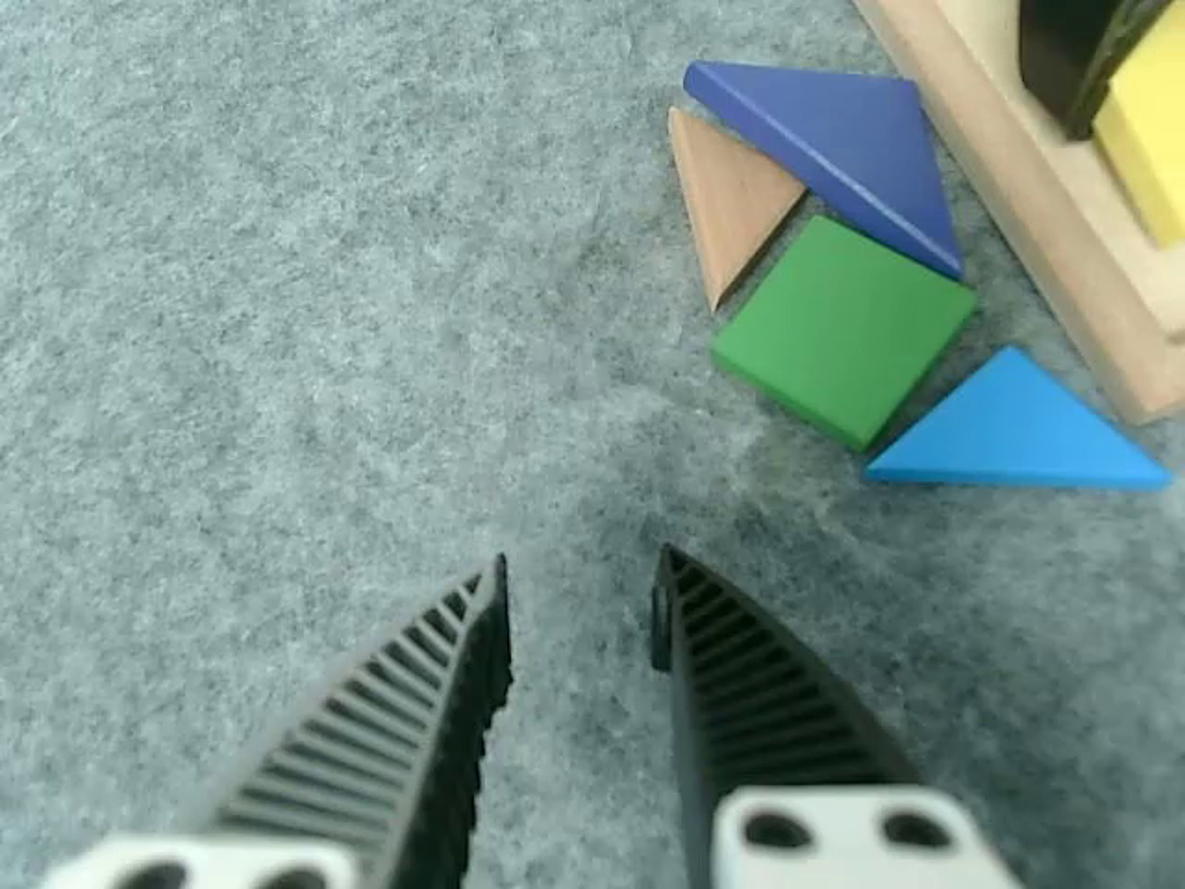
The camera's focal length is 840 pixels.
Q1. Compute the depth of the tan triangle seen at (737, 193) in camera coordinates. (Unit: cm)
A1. The tan triangle seen at (737, 193) lies at roughly 16.4 cm from the camera.

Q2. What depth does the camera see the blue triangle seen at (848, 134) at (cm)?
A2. From the viewpoint of this photo, the blue triangle seen at (848, 134) is 15.8 cm away.

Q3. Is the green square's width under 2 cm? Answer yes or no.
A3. No

